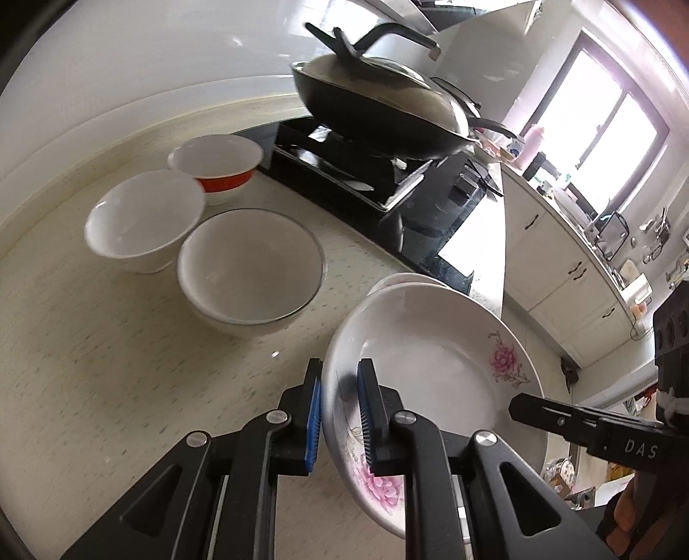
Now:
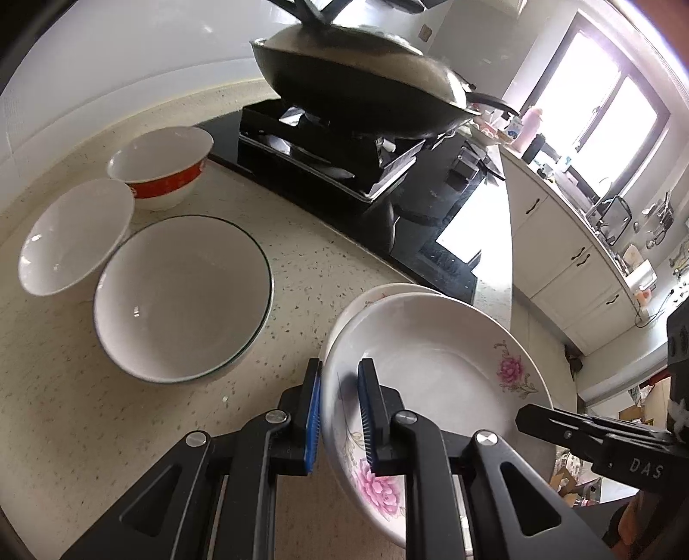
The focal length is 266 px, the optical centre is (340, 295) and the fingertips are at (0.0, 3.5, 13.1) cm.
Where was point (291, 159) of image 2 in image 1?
[319, 171]
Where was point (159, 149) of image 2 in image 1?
[215, 153]
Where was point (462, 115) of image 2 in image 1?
[464, 142]
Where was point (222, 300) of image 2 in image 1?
[275, 277]
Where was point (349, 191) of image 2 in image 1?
[369, 201]
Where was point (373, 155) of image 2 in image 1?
[389, 172]
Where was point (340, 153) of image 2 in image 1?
[361, 169]
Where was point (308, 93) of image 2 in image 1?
[336, 115]
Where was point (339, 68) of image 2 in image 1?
[365, 100]
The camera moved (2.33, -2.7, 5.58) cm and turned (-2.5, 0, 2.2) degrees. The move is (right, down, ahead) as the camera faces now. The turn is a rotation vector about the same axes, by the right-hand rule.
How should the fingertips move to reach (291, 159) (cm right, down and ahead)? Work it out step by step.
Match in image 1: (319, 171)
Lens distortion: too large to triangulate
Estimated depth ~ 28.7 cm
Right of the camera ~ -5.9 cm
Down from the camera ~ -16.4 cm
From the fingertips = (right, down, depth) - fingertips = (-5.9, -16.4, 28.7) - (0.0, 3.5, 13.1) = (-5.9, -19.9, 15.6) cm
Would the fingertips close on that exact spot? no
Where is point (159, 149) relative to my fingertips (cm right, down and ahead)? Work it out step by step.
Match in image 1: (215, 153)
Lens distortion: too large to triangulate
Estimated depth ~ 19.6 cm
Right of the camera ~ -18.6 cm
Down from the camera ~ -15.1 cm
From the fingertips = (right, down, depth) - fingertips = (-18.6, -15.1, 19.6) - (0.0, 3.5, 13.1) = (-18.6, -18.6, 6.5) cm
Would the fingertips close on that exact spot? no
